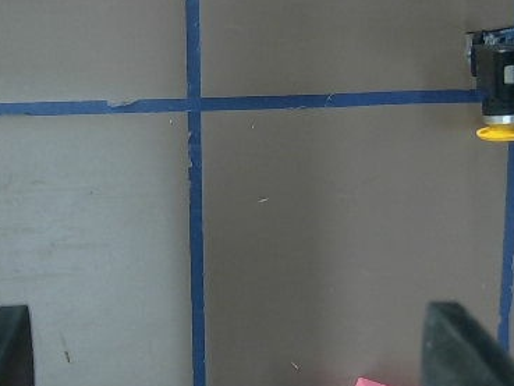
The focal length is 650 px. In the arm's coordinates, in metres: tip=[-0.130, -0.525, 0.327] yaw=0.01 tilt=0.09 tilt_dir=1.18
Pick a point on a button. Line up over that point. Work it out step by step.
Button: at (506, 121)
Going straight down, the gripper lands at: (191, 156)
Gap right in the picture ≈ 0.214 m
Gap up in the picture ≈ 0.025 m
Picture right, in the arm's axes = (cos(yaw), sin(yaw)) = (cos(0.01), sin(0.01)) = (1.000, 0.010)
Picture up, in the arm's axes = (-sin(yaw), cos(yaw)) = (-0.010, 1.000)
Move = gap right × picture right + gap up × picture up = 0.214 × (1.000, 0.010) + 0.025 × (-0.010, 1.000) = (0.214, 0.027) m
New position = tip + move = (-0.130, -0.525) + (0.214, 0.027) = (0.084, -0.498) m
Length of the move = √(0.214² + 0.027²) = 0.216 m
Lined up to begin with (within 0.02 m)? 0.216 ≥ 0.02, so no
